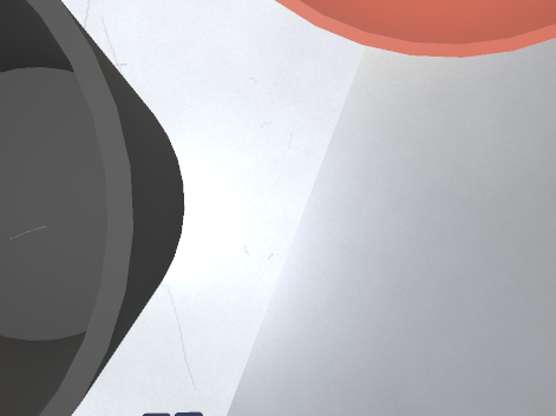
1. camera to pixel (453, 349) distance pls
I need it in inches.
6.6 in.
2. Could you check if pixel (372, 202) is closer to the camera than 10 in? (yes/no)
Yes.
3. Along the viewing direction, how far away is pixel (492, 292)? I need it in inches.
6.7 in.
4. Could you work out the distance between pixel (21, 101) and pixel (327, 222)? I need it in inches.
3.6 in.
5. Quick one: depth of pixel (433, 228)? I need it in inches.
6.6 in.
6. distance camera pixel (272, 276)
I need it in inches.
6.4 in.
